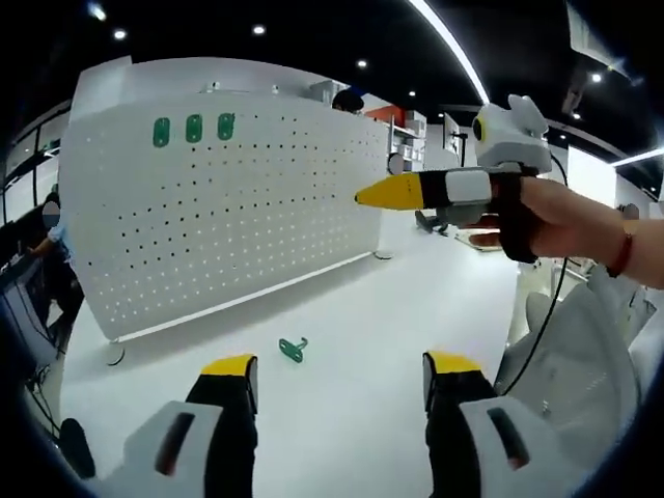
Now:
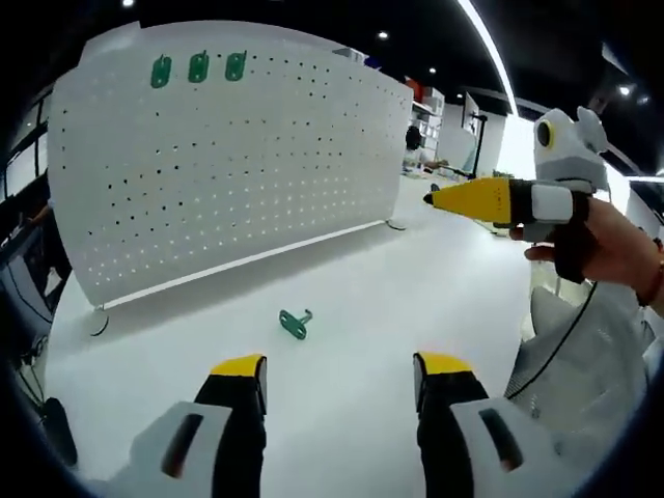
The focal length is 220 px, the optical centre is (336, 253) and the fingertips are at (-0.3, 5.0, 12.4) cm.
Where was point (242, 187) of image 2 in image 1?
[239, 234]
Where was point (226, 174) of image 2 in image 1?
[225, 224]
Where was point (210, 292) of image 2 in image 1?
[215, 327]
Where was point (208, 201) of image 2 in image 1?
[210, 248]
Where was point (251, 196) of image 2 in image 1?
[248, 242]
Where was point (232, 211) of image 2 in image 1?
[233, 256]
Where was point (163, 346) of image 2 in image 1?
[178, 373]
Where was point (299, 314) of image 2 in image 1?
[296, 342]
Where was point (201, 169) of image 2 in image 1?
[203, 220]
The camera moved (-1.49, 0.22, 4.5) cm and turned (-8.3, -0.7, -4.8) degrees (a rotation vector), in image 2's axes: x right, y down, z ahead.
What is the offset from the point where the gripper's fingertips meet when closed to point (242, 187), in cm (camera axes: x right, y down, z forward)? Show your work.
Match in image 1: (239, 234)
Lens distortion: small
Corrected for the turn = (239, 234) rotated by (8.3, 0.7, 4.8) degrees = (243, 193)
Parallax in y = 193 - 187 = 6 px, too small to triangulate
Estimated depth ≈ 29.3 cm
Right of the camera ≈ -14.0 cm
Down from the camera ≈ -9.8 cm
Offset = (right, down, depth) - fingertips = (-14.0, -9.8, 29.3) - (-0.3, 5.0, 12.4) = (-13.7, -14.8, 16.9) cm
If I closed now, would that point be between the fingertips? no
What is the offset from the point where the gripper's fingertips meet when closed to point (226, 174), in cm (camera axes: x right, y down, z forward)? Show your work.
Match in image 1: (225, 224)
Lens distortion: too large to triangulate
Estimated depth ≈ 26.8 cm
Right of the camera ≈ -15.5 cm
Down from the camera ≈ -11.2 cm
Offset = (right, down, depth) - fingertips = (-15.5, -11.2, 26.8) - (-0.3, 5.0, 12.4) = (-15.2, -16.2, 14.4) cm
If I closed now, would that point be between the fingertips? no
